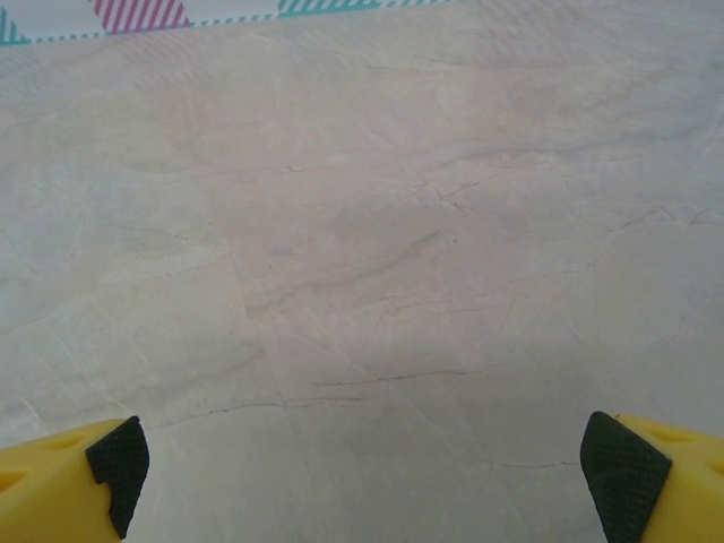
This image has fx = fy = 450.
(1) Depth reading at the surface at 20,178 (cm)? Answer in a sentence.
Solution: Seen from the camera, the surface at 20,178 lies at a depth of 27.9 cm.
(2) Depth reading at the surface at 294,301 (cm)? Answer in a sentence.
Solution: Seen from the camera, the surface at 294,301 lies at a depth of 19.6 cm.
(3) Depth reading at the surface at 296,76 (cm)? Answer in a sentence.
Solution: Seen from the camera, the surface at 296,76 lies at a depth of 31.1 cm.
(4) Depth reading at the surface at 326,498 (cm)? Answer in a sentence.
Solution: Seen from the camera, the surface at 326,498 lies at a depth of 14.7 cm.
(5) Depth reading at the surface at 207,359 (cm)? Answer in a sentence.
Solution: Seen from the camera, the surface at 207,359 lies at a depth of 18.4 cm.
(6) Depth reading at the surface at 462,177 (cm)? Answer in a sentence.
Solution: Seen from the camera, the surface at 462,177 lies at a depth of 23.0 cm.
